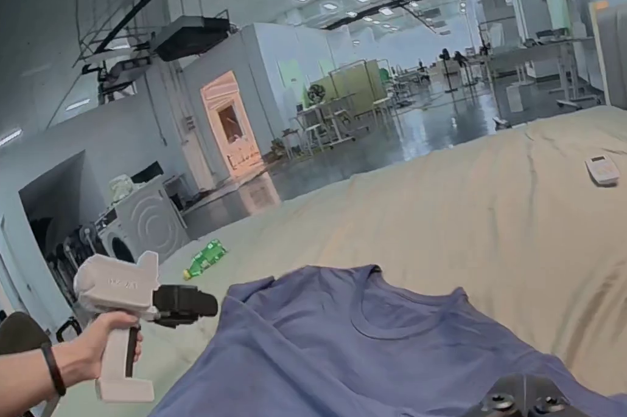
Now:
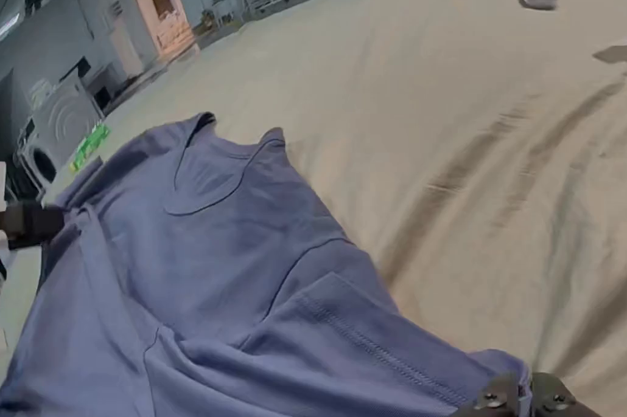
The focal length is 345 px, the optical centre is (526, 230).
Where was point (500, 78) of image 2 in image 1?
[596, 251]
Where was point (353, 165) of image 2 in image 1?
[523, 312]
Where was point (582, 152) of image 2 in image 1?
out of view
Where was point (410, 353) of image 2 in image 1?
[589, 396]
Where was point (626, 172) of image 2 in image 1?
out of view
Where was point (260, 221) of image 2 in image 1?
[471, 344]
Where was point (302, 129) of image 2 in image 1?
[475, 287]
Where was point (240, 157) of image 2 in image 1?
[429, 304]
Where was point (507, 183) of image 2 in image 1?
[616, 317]
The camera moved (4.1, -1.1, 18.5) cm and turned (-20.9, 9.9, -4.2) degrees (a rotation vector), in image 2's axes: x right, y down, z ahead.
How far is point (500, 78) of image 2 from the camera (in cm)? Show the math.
Match in image 1: (596, 251)
Lens distortion: too large to triangulate
Estimated depth: about 26.7 cm
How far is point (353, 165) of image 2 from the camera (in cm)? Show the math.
Match in image 1: (523, 312)
Lens distortion: too large to triangulate
Estimated depth: about 20.8 cm
